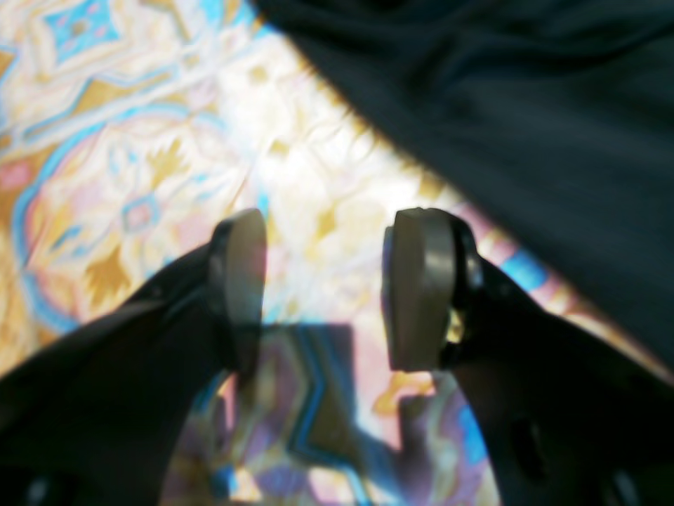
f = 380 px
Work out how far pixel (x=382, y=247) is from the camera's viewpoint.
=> 12.0 centimeters
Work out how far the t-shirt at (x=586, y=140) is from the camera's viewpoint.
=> 12.5 centimeters
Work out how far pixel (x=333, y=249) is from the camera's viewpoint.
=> 12.1 centimeters
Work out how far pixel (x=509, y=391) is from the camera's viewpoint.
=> 7.1 centimeters
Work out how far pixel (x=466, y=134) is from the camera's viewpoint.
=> 12.9 centimeters
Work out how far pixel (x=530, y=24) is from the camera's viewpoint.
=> 13.7 centimeters
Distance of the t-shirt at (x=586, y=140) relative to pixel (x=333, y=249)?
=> 9.1 centimeters
